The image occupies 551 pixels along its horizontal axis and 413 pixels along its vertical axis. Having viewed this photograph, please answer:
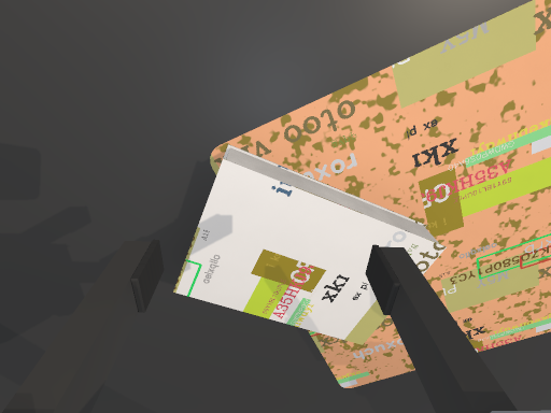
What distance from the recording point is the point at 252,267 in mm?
218

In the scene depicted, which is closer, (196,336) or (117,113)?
(117,113)

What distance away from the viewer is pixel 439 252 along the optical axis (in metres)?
0.217

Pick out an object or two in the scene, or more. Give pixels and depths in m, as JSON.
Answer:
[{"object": "book", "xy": [294, 248], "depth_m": 0.211}]

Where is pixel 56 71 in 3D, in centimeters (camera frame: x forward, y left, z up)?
(18.0, 13.4, 8.3)

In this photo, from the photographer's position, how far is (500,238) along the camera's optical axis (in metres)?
0.251

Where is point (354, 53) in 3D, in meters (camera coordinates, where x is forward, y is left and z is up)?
(0.181, -0.049, 0.094)

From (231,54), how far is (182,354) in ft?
0.948

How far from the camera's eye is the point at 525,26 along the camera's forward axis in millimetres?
177

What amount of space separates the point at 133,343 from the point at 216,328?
87 mm

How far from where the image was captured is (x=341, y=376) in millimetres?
337

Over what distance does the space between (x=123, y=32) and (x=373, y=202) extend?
0.661ft

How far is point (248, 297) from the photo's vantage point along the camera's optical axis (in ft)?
0.760

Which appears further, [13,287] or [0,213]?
[13,287]

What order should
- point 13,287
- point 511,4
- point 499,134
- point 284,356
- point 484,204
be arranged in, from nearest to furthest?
point 511,4 → point 499,134 → point 484,204 → point 13,287 → point 284,356

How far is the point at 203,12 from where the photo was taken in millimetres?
168

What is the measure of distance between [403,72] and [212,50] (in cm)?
11.9

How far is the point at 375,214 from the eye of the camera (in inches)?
8.42
